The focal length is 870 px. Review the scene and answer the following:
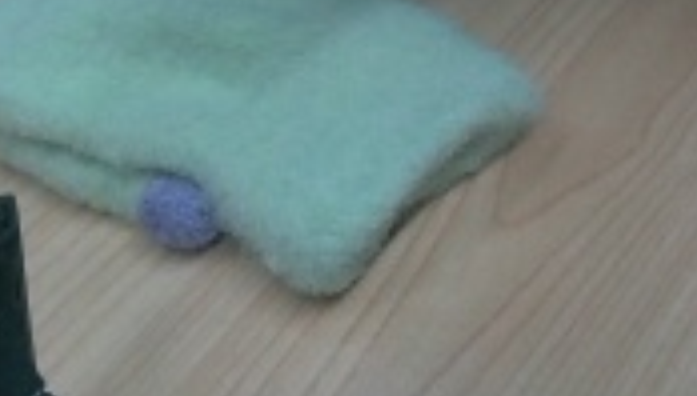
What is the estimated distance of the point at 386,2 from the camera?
0.579 ft

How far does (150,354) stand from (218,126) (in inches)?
1.67

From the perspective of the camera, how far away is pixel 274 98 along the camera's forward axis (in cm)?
16.1

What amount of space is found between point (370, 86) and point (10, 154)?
7.7cm

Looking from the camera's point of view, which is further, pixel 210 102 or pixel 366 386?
pixel 210 102

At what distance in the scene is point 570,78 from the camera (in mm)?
181

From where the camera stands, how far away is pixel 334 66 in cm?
16.3

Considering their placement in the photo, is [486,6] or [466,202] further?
[486,6]

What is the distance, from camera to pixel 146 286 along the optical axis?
6.19 inches

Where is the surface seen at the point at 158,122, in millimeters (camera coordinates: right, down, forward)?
(-35, -14, 162)

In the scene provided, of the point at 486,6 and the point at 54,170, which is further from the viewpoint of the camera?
the point at 486,6

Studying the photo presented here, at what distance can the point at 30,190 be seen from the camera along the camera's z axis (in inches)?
7.06

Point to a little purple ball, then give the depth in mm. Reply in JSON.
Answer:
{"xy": [178, 210], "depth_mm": 155}

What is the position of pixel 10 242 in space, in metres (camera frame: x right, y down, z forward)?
(-0.034, 0.004, 0.086)

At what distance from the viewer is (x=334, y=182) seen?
147 mm

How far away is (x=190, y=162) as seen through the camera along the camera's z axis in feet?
0.51

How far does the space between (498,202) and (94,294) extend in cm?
7.6

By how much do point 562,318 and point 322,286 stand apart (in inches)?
1.56
